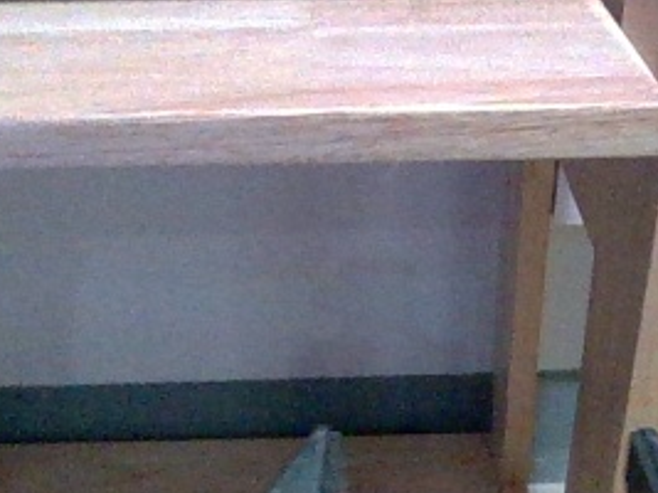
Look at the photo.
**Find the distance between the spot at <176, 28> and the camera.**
366 millimeters.

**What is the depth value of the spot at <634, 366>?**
344 millimeters.

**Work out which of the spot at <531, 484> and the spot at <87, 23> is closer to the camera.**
The spot at <87, 23>.

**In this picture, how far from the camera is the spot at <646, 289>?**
326 millimeters.

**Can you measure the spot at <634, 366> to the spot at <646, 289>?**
33 millimeters.

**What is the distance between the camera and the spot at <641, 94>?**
297 millimeters.

